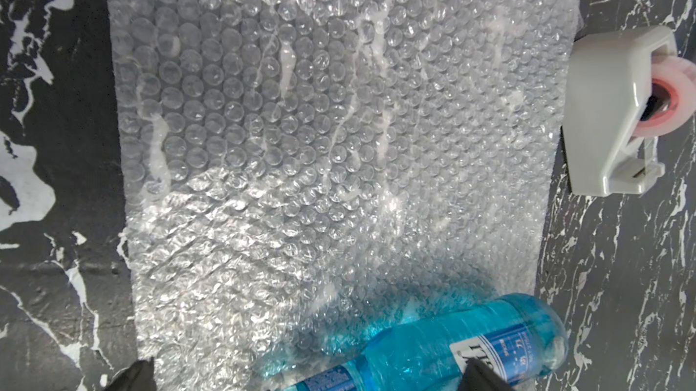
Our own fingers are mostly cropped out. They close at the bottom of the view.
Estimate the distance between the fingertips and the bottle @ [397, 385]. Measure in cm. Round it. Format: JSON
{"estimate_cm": 11}
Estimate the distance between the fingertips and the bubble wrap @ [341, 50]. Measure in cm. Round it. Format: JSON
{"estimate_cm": 15}
